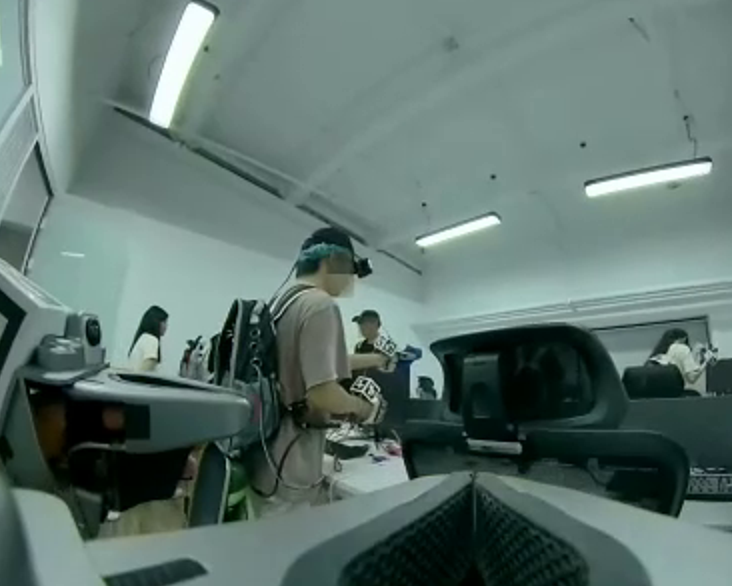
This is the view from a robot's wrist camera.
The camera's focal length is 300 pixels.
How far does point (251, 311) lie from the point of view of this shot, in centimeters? That's 105.6 cm.
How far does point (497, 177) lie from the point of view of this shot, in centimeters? That's 320.3 cm.
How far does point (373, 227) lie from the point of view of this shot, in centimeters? That's 479.6 cm.
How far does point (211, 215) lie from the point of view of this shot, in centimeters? That's 367.2 cm.
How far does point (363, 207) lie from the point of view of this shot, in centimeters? That's 433.9 cm.
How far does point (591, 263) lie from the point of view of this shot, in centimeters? That's 312.3 cm.
